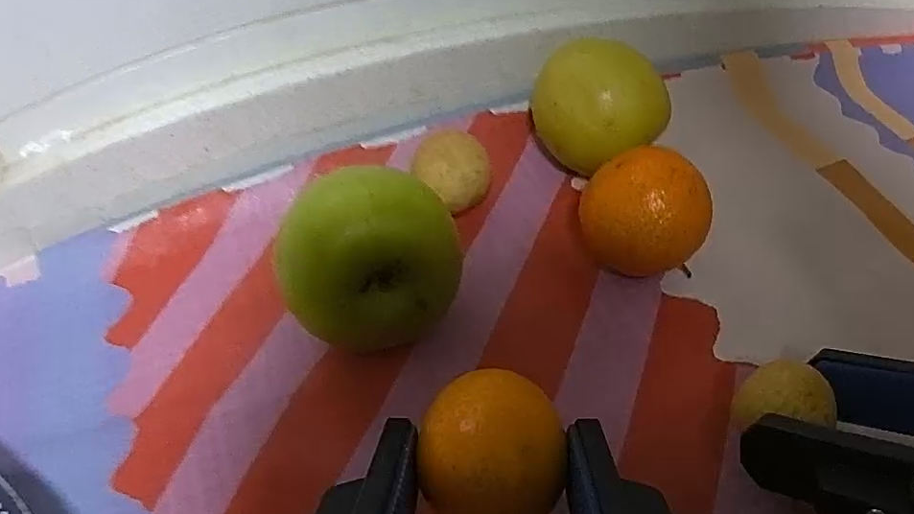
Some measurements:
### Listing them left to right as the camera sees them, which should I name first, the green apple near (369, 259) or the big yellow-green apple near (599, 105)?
The green apple

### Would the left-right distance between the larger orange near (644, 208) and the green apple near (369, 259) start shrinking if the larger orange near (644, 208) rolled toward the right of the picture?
No

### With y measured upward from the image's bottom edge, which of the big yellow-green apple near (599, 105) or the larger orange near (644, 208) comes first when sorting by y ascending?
The larger orange

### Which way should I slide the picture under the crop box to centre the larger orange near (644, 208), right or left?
Left

